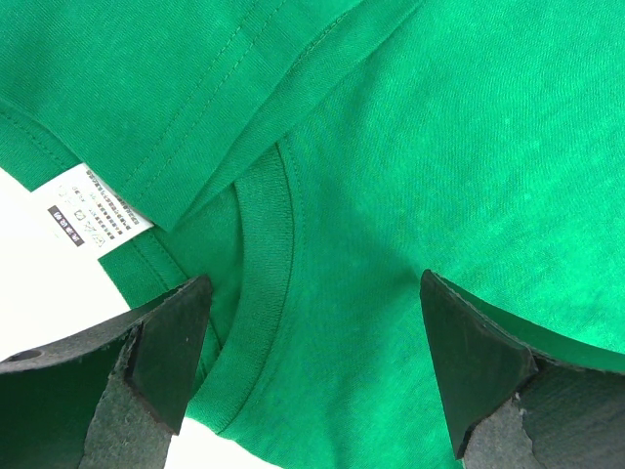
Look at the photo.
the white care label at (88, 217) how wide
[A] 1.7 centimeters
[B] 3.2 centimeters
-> B
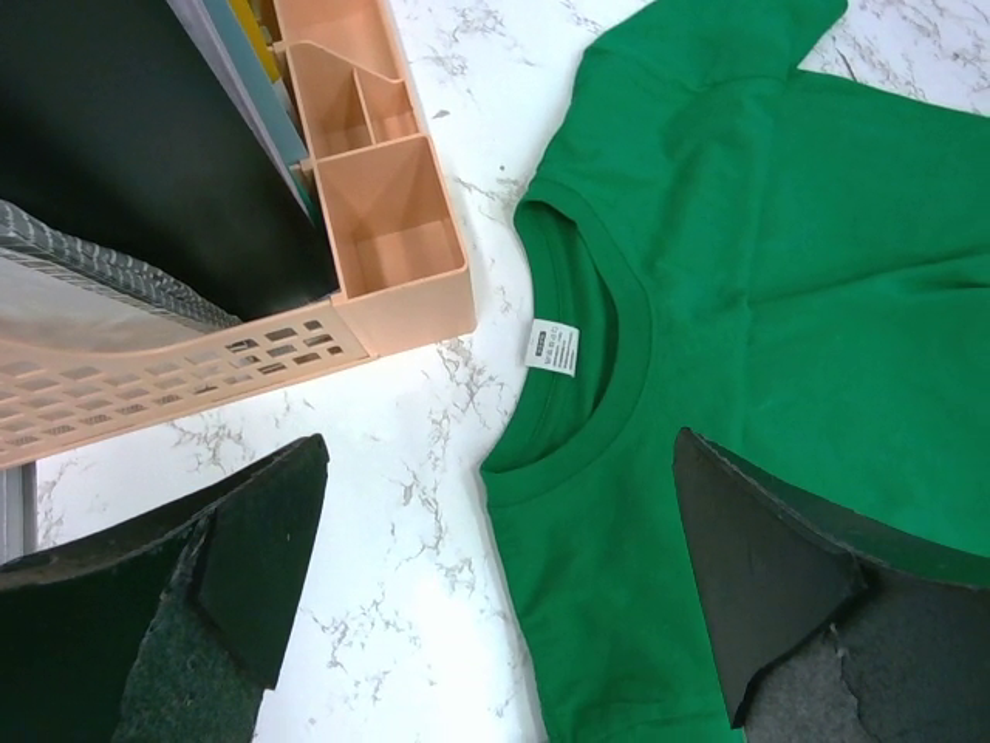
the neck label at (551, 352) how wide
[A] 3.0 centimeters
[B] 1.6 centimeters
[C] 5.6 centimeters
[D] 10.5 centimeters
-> A
